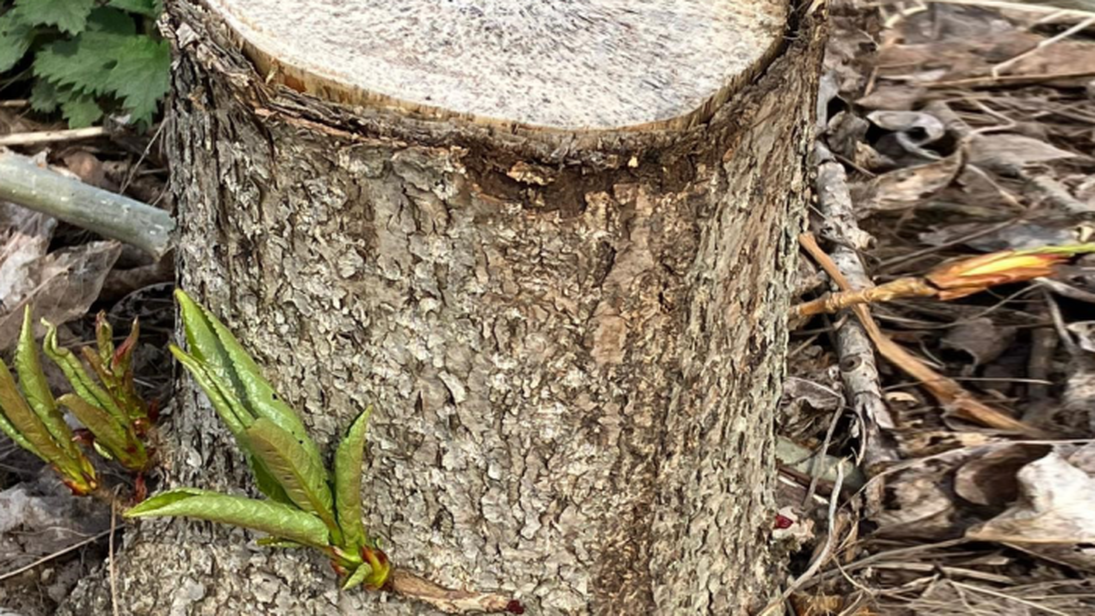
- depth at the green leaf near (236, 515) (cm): 42.5
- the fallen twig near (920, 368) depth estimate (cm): 57.9
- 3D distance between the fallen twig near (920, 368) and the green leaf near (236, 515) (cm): 25.5
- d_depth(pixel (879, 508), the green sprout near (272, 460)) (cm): 12.0
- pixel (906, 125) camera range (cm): 66.8
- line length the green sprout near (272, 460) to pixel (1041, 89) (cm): 39.3
